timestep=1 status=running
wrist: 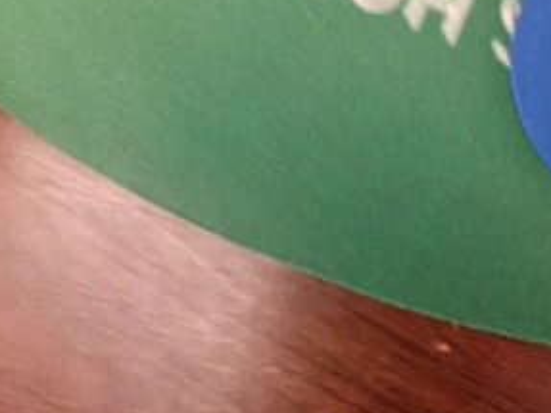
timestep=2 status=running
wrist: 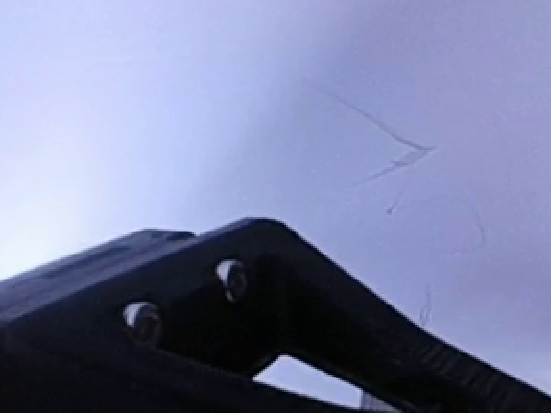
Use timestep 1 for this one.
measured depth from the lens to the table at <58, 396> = 12.2 cm.
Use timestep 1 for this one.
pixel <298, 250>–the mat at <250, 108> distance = 2.4 cm.
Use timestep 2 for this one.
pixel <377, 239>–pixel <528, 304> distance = 15.6 cm.
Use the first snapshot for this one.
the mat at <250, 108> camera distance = 10.3 cm.
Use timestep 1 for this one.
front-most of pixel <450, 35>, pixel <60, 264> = Pixel <450, 35>.
